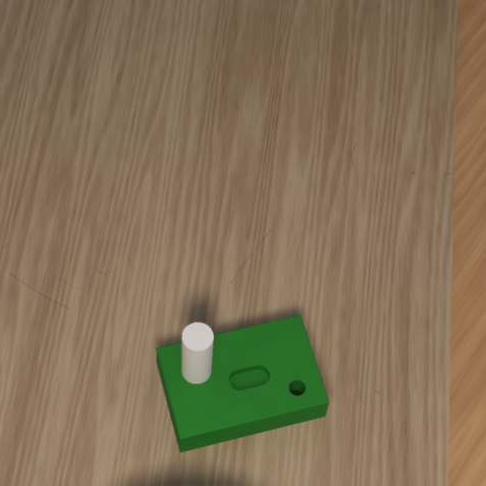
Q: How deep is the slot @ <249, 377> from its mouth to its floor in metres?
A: 0.005
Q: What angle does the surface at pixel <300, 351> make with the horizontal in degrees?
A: 0
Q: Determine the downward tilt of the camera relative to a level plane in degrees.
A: 60
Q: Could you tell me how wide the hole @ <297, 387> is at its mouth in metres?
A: 0.007
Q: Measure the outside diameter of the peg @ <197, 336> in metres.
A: 0.013
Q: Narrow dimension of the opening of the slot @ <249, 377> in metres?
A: 0.010
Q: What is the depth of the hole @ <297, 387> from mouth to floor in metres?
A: 0.011
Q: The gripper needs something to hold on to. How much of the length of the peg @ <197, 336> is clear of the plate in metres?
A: 0.034
